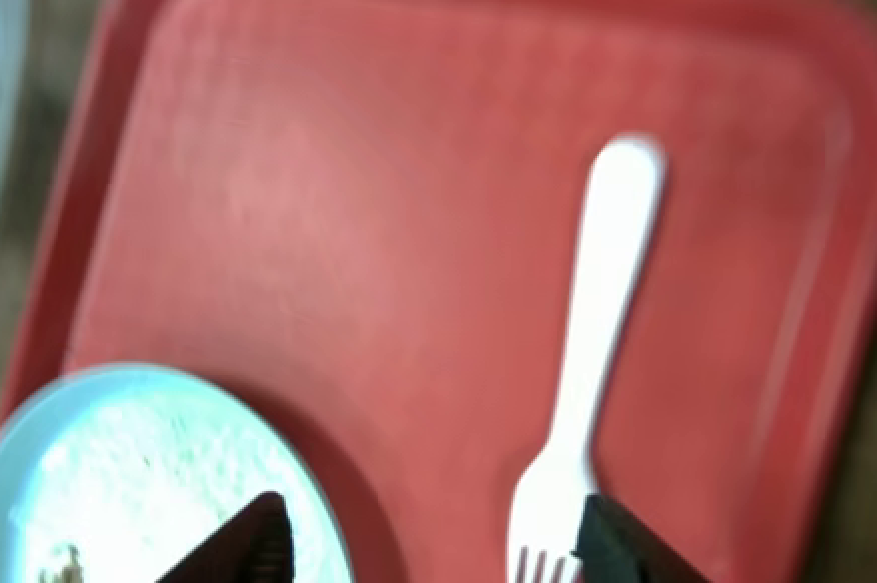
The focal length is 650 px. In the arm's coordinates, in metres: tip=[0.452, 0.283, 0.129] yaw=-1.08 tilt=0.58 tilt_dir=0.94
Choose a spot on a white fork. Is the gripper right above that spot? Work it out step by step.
White fork: pixel (626, 180)
Where the gripper would land: (541, 421)
Offset right in the image ≈ 0.029 m
Offset up in the image ≈ 0.081 m
Image right, in the arm's axes = (cos(yaw), sin(yaw)) = (cos(-1.08), sin(-1.08)) = (0.471, -0.882)
Image up, in the arm's axes = (-sin(yaw), cos(yaw)) = (0.882, 0.471)
Move = offset right × image right + offset up × image up = 0.029 × (0.471, -0.882) + 0.081 × (0.882, 0.471) = (0.085, 0.013) m
Goal = tip + move = (0.452, 0.283) + (0.085, 0.013) = (0.537, 0.296) m
Length of the move = √(0.085² + 0.013²) = 0.086 m
Lined up (within 0.02 m)? 0.086 ≥ 0.02, so no
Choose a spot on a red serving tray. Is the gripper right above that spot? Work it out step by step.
Red serving tray: pixel (354, 100)
Where the gripper would land: (541, 421)
Offset right in the image ≈ -0.072 m
Offset up in the image ≈ 0.120 m
Image right, in the arm's axes = (cos(yaw), sin(yaw)) = (cos(-1.08), sin(-1.08)) = (0.471, -0.882)
Image up, in the arm's axes = (-sin(yaw), cos(yaw)) = (0.882, 0.471)
Move = offset right × image right + offset up × image up = -0.072 × (0.471, -0.882) + 0.120 × (0.882, 0.471) = (0.072, 0.120) m
Goal = tip + move = (0.452, 0.283) + (0.072, 0.120) = (0.524, 0.403) m
Length of the move = √(0.072² + 0.120²) = 0.140 m
Lined up (within 0.02 m)? 0.140 ≥ 0.02, so no
